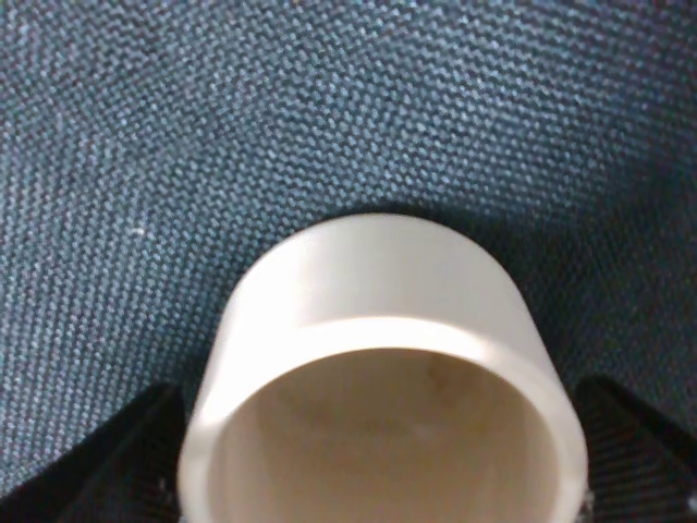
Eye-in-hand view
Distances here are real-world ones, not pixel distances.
Going straight from the spot at pixel (x=533, y=368) to the spot at pixel (x=363, y=320) covers 2.2 cm.
Comparing how far the spot at pixel (x=489, y=307) and the spot at pixel (x=119, y=365) are from the camera, the farther is the spot at pixel (x=119, y=365).
When the spot at pixel (x=363, y=320) and the spot at pixel (x=95, y=277) are compared by camera distance, the farther is the spot at pixel (x=95, y=277).
The spot at pixel (x=137, y=473) sits 10.6 cm from the camera.
From the lens, the spot at pixel (x=533, y=368) is about 8.2 cm away.
Measured from the camera, the spot at pixel (x=292, y=491) is 11.0 cm away.
